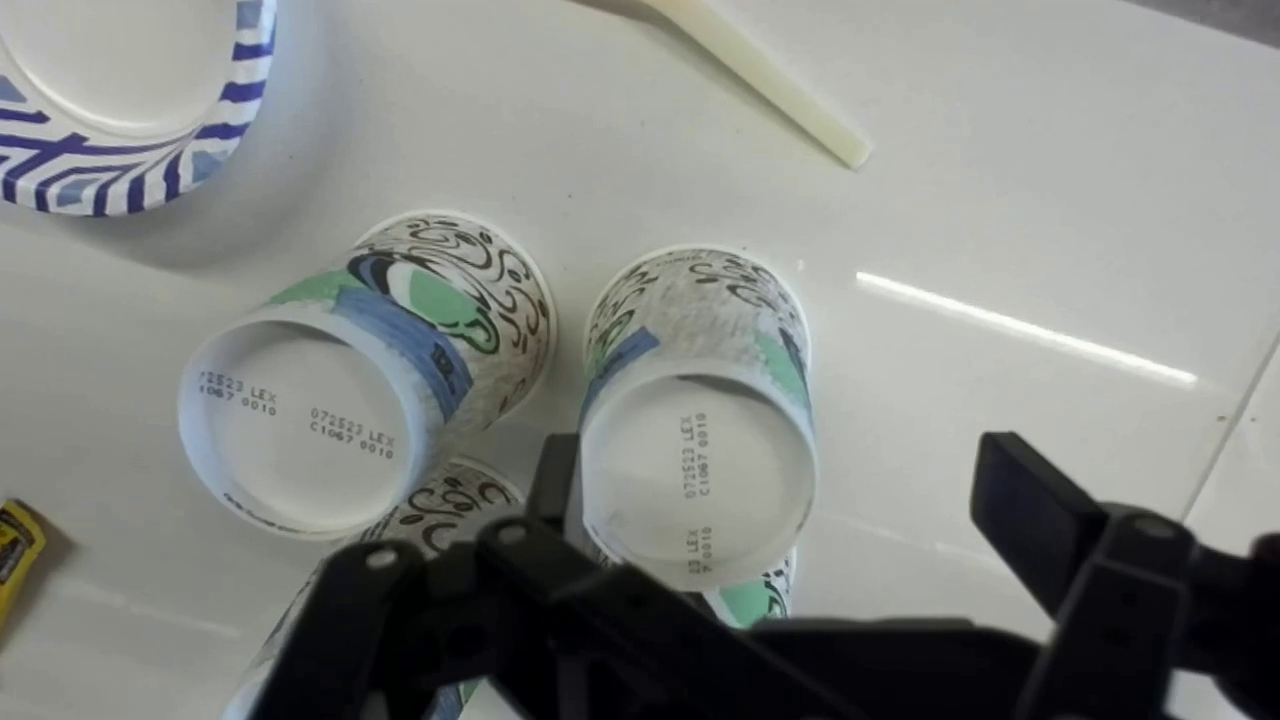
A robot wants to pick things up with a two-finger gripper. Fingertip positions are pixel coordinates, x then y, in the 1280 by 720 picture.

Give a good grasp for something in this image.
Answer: [[270, 254], [467, 491]]

